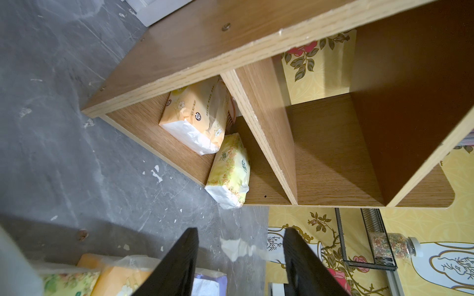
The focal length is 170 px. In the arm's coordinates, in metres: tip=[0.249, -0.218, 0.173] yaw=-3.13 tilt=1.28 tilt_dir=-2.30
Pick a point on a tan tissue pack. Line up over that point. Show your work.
Tan tissue pack: pixel (195, 113)
Going straight down, the gripper lands at: (80, 222)
Gap right in the image ≈ 0.065 m
Gap up in the image ≈ 0.126 m
Image right, in the arm's axes = (cos(yaw), sin(yaw)) = (cos(-3.13), sin(-3.13)) = (-1.000, -0.012)
Image up, in the arm's axes = (-sin(yaw), cos(yaw)) = (0.012, -1.000)
Move = gap right × image right + gap up × image up = 0.065 × (-1.000, -0.012) + 0.126 × (0.012, -1.000) = (-0.063, -0.127) m
Goal = tip + move = (0.249, -0.218) + (-0.063, -0.127) = (0.186, -0.345) m
Length of the move = √((-0.063)² + (-0.127)²) = 0.142 m
Lined up before moving (within 0.02 m)? 0.142 ≥ 0.02, so no
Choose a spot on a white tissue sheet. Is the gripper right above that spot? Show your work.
White tissue sheet: pixel (181, 130)
Going straight down, the gripper lands at: (80, 222)
Gap right in the image ≈ 0.064 m
Gap up in the image ≈ 0.106 m
Image right, in the arm's axes = (cos(yaw), sin(yaw)) = (cos(-3.13), sin(-3.13)) = (-1.000, -0.012)
Image up, in the arm's axes = (-sin(yaw), cos(yaw)) = (0.012, -1.000)
Move = gap right × image right + gap up × image up = 0.064 × (-1.000, -0.012) + 0.106 × (0.012, -1.000) = (-0.063, -0.107) m
Goal = tip + move = (0.249, -0.218) + (-0.063, -0.107) = (0.186, -0.325) m
Length of the move = √((-0.063)² + (-0.107)²) = 0.124 m
Lined up (within 0.02 m)? 0.124 ≥ 0.02, so no
